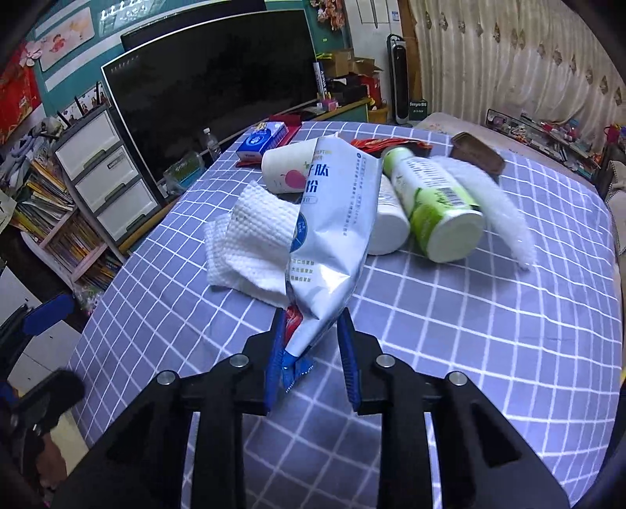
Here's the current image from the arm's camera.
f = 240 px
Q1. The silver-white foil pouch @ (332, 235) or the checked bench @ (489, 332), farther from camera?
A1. checked bench

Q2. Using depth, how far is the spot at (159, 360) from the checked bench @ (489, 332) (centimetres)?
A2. 26.9

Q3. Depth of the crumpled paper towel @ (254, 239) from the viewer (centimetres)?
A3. 15.3

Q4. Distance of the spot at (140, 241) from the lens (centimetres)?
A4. 101.9

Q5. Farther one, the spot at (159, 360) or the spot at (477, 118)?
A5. spot at (477, 118)

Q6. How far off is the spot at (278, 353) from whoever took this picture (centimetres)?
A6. 8.7

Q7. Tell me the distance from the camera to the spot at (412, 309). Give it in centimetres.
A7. 16.2

